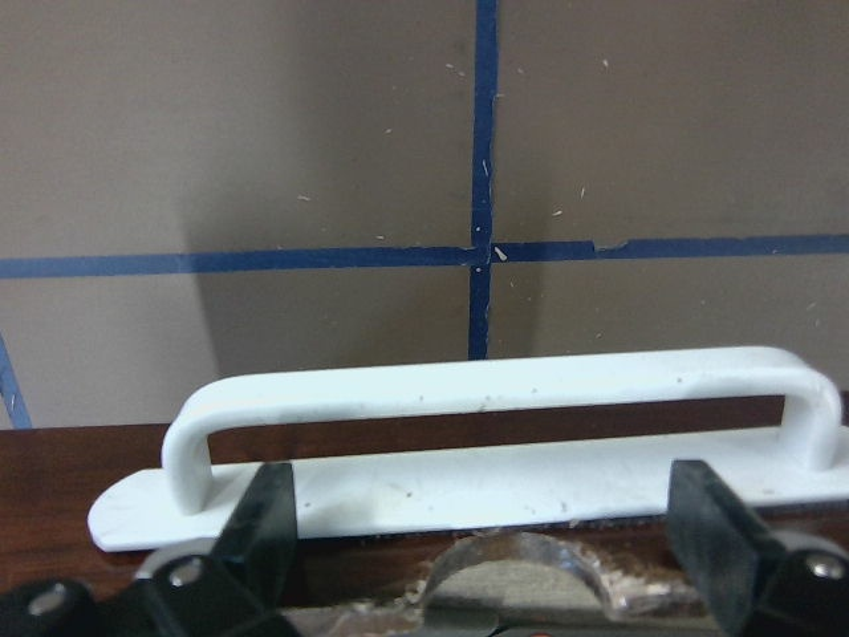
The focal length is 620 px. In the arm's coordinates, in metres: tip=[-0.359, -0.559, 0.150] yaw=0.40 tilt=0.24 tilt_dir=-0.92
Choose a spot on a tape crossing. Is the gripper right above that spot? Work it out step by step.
Tape crossing: at (480, 252)
Where the gripper would land: (444, 263)
Gap right in the picture ≈ 0.017 m
Gap up in the picture ≈ 0.005 m
Picture right, in the arm's axes = (cos(yaw), sin(yaw)) = (cos(0.40), sin(0.40)) = (0.921, 0.389)
Picture up, in the arm's axes = (-sin(yaw), cos(yaw)) = (-0.389, 0.921)
Move = gap right × picture right + gap up × picture up = 0.017 × (0.921, 0.389) + 0.005 × (-0.389, 0.921) = (0.014, 0.011) m
New position = tip + move = (-0.359, -0.559) + (0.014, 0.011) = (-0.345, -0.548) m
Length of the move = √(0.014² + 0.011²) = 0.018 m
Lined up (within 0.02 m)? 0.018 < 0.02, so yes
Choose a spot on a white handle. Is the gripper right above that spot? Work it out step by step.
White handle: at (491, 384)
Where the gripper would land: (444, 263)
Gap right in the picture ≈ 0.003 m
Gap up in the picture ≈ 0.025 m (as if seen from straight overhead; perspective puts the point's pixel below the landing spot)
Picture right, in the arm's axes = (cos(yaw), sin(yaw)) = (cos(0.40), sin(0.40)) = (0.921, 0.389)
Picture up, in the arm's axes = (-sin(yaw), cos(yaw)) = (-0.389, 0.921)
Move = gap right × picture right + gap up × picture up = 0.003 × (0.921, 0.389) + 0.025 × (-0.389, 0.921) = (-0.007, 0.024) m
New position = tip + move = (-0.359, -0.559) + (-0.007, 0.024) = (-0.366, -0.535) m
Length of the move = √((-0.007)² + 0.024²) = 0.025 m
Lined up (within 0.02 m)? 0.025 ≥ 0.02, so no
